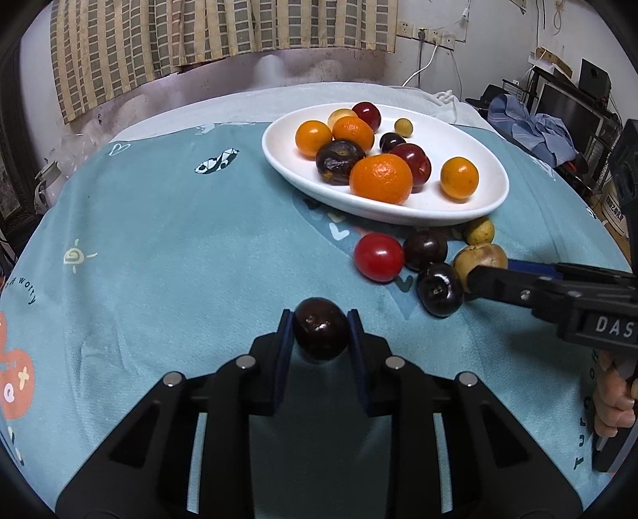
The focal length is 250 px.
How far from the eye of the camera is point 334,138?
0.221m

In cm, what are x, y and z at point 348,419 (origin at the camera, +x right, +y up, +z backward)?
(1.4, -7.9, -9.6)

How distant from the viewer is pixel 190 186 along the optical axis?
21.7cm

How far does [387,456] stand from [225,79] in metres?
1.113

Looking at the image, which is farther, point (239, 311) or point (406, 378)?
point (239, 311)

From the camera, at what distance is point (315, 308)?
11.1 cm

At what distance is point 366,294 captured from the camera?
0.142m

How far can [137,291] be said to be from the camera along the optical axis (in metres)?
0.138

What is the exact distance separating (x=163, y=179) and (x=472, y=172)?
31.2 cm

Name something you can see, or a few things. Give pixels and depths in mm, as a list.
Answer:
- dark plum (319, 333): 104 mm
- teal printed cloth (179, 248): 164 mm

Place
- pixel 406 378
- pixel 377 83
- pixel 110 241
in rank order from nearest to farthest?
pixel 406 378
pixel 110 241
pixel 377 83

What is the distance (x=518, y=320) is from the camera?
0.400ft

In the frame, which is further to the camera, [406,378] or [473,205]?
[473,205]

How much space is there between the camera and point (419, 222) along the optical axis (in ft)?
0.485

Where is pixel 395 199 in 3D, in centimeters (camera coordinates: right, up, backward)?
(5.2, 3.6, -15.7)

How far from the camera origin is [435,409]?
6.3cm

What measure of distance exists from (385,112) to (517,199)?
21.1 cm

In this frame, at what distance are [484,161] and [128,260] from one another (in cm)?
36.6
